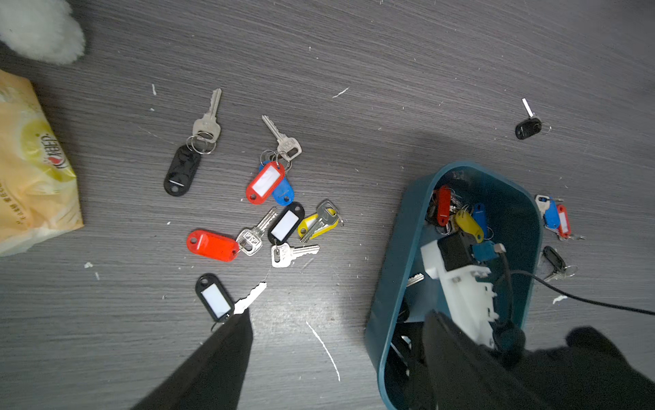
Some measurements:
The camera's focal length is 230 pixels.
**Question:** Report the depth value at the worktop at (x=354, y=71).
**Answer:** 27.3 cm

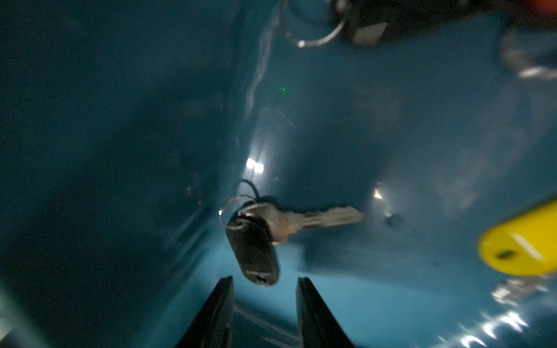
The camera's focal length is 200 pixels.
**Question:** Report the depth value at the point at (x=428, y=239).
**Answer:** 7.7 cm

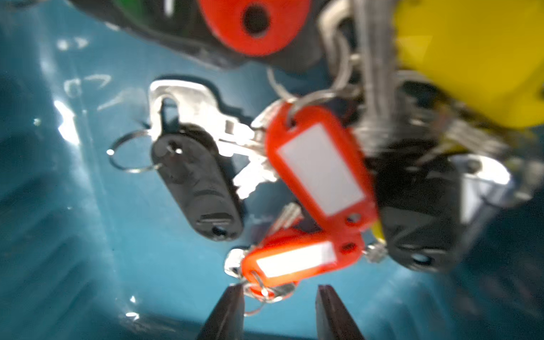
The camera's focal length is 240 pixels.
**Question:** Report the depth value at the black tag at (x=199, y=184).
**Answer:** 8.1 cm

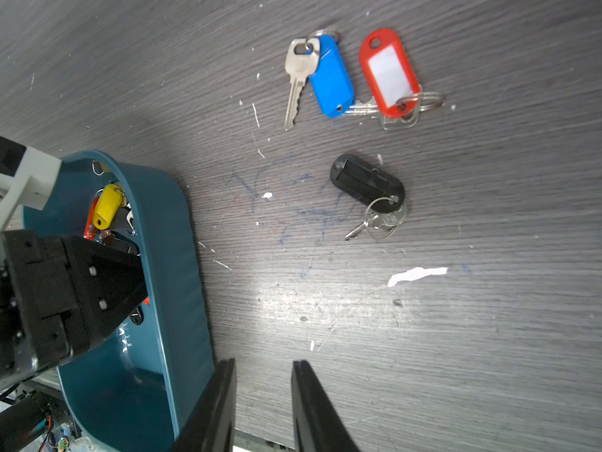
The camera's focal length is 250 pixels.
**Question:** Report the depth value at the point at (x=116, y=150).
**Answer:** 25.1 cm

